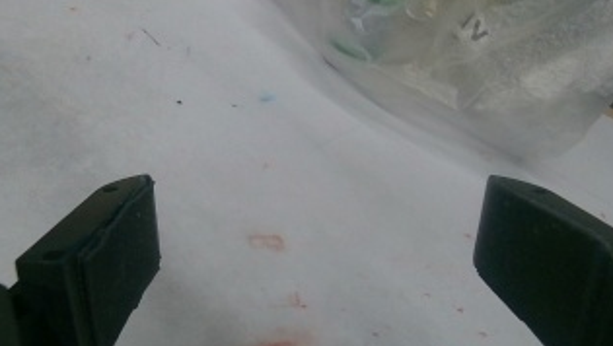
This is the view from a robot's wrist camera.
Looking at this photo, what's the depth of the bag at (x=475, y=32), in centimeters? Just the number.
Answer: 25.5
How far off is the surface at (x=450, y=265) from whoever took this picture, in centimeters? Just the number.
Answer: 18.7
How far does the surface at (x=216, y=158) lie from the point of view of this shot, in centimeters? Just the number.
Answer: 19.5
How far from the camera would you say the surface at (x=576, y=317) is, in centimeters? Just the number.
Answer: 7.4
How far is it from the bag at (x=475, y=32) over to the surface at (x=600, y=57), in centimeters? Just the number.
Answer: 6.6
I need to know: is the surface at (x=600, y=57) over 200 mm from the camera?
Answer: yes
